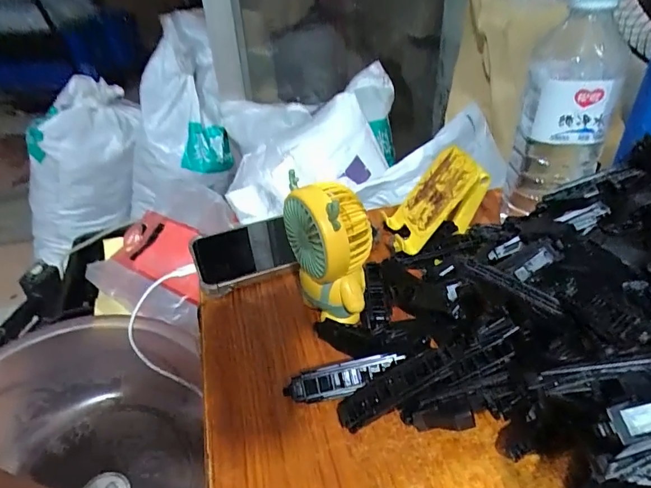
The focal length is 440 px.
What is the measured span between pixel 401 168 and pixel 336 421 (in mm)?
452

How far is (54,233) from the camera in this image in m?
1.147

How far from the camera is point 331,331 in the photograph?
1.053 feet

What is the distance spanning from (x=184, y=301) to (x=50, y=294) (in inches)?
14.62

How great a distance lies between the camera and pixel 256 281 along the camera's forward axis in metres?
0.376

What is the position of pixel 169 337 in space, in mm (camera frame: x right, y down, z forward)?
(-194, 117, 544)

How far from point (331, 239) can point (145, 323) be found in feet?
1.248

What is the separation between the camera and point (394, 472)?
24.3 centimetres

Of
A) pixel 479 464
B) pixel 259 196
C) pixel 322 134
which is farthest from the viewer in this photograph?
pixel 322 134

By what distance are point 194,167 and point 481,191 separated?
82.2 cm

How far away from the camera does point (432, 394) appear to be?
258 mm

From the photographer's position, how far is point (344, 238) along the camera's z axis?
0.275 metres

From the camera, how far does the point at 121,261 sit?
87.4 centimetres

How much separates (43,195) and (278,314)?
1054mm

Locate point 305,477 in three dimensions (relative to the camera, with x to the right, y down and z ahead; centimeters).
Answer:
(-1.1, 13.0, 24.4)

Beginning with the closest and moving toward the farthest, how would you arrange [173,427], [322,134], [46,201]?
[173,427], [322,134], [46,201]

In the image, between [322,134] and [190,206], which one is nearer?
[322,134]

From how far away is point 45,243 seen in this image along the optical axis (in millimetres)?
1195

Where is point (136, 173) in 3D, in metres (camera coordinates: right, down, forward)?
(-0.467, -0.176, 1.085)

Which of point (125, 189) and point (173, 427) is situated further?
point (125, 189)

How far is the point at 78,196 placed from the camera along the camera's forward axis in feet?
3.804

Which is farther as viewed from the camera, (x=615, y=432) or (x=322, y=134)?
(x=322, y=134)

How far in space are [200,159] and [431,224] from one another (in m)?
0.794
